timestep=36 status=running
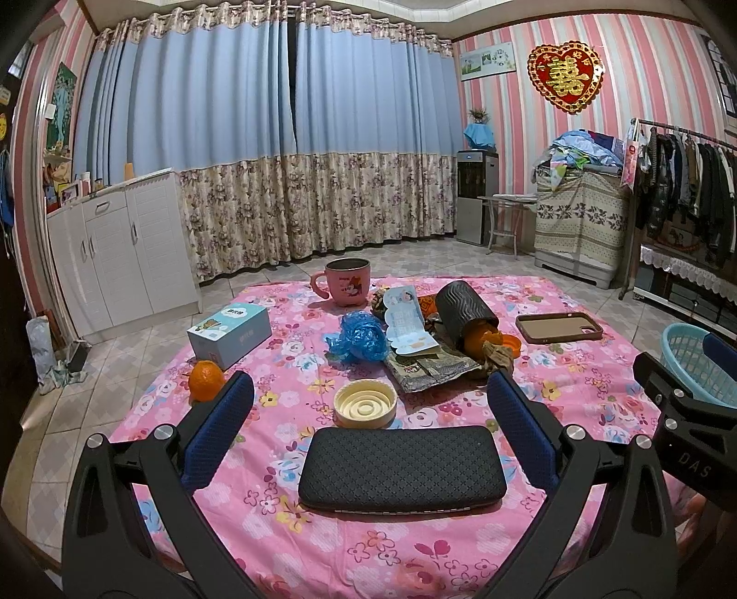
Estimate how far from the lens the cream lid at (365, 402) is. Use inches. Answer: approximately 10.6 in
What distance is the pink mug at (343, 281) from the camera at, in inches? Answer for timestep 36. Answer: approximately 18.5 in
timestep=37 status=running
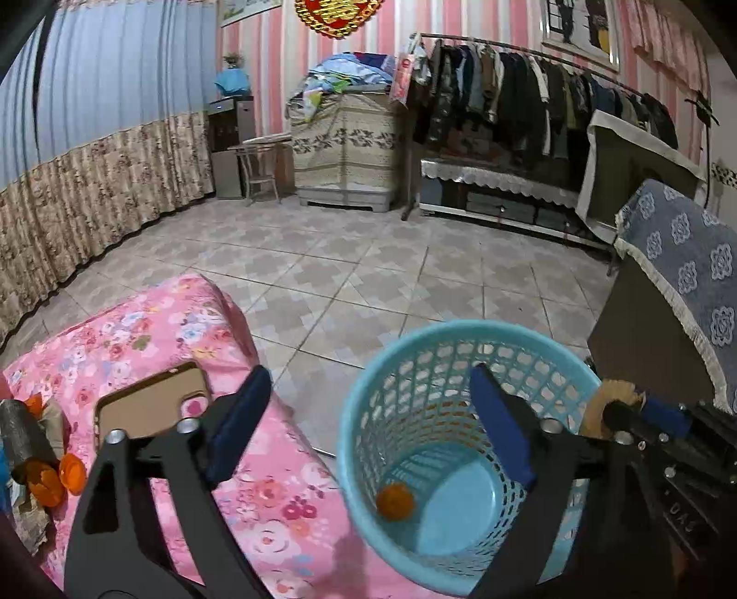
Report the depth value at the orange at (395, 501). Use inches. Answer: approximately 10.4 in
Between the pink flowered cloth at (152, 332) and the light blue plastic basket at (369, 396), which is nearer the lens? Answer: the light blue plastic basket
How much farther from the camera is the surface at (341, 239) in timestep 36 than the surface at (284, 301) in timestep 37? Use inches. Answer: 60.2 in
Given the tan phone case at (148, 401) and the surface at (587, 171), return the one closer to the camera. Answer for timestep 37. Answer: the tan phone case at (148, 401)
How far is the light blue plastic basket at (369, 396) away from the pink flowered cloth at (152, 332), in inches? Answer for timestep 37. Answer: approximately 10.9 in
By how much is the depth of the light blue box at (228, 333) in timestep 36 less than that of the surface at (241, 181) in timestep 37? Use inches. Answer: 79.4 in
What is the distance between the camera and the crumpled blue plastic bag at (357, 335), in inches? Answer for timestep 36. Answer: approximately 12.6 in
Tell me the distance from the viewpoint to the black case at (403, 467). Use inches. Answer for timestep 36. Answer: approximately 7.1 in
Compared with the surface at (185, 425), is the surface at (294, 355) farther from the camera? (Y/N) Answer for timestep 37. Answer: Y
